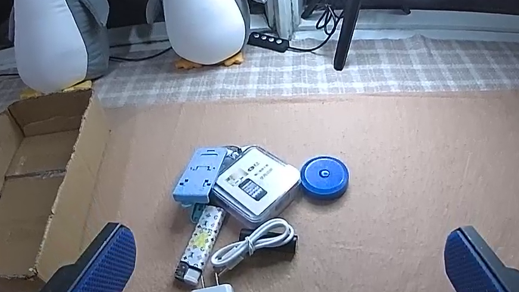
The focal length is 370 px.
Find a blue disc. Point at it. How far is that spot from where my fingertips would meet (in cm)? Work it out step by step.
Where the fingertips would meet: at (291, 222), depth ≈ 12.9 cm
Blue disc: at (324, 176), depth ≈ 36.5 cm
Ahead = object depth - fingertip depth = 36.5 - 12.9 = 23.6 cm
Right of the fingertips ≈ 3.5 cm
Down from the fingertips ≈ 1.9 cm
Total distance = sqrt(ahead^2 + right^2 + down^2) = sqrt(23.6^2 + 3.5^2 + 1.9^2) = 23.9 cm
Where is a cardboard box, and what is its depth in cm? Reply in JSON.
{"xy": [16, 222], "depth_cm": 33.7}
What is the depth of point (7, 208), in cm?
35.3
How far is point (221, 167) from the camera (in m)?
0.37
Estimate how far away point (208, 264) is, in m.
0.31
